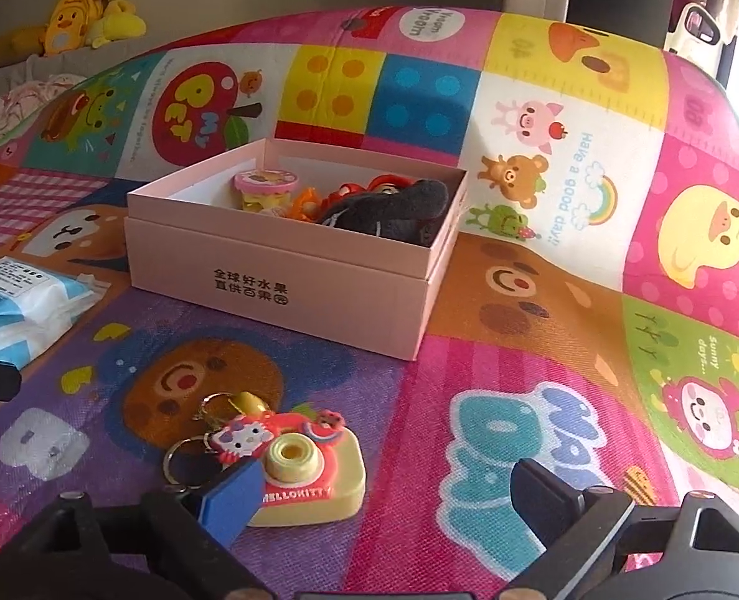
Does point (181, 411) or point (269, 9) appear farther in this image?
point (269, 9)

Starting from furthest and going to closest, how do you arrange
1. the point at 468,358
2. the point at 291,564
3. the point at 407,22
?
the point at 407,22, the point at 468,358, the point at 291,564

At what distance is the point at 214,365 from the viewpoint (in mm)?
238

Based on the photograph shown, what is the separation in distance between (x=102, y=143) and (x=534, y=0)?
2.107 feet

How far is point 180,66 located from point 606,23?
2.696 ft

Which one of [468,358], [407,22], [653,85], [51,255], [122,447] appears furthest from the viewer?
[407,22]

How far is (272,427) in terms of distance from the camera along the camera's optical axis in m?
0.17

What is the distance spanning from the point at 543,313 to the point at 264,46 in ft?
1.39

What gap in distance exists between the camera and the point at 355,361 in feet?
0.83

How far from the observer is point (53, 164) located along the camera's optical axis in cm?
51.2

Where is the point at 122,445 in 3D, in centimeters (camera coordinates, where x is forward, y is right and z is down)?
(18.3, -11.3, 6.3)

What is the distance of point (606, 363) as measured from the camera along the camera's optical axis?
0.32 m

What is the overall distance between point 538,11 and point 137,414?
727 mm

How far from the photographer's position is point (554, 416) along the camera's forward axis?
226 mm

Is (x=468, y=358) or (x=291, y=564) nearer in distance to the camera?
(x=291, y=564)

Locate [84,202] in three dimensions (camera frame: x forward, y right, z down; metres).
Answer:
(0.444, -0.318, -0.118)

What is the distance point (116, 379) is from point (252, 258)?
0.10 m

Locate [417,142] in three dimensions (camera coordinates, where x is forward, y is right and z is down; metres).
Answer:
(0.455, 0.048, -0.162)

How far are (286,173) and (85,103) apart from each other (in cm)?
38.0

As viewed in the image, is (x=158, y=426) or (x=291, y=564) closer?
(x=291, y=564)

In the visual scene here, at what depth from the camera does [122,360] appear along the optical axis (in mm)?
232

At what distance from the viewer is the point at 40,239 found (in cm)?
35.7

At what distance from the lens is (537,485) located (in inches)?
4.27
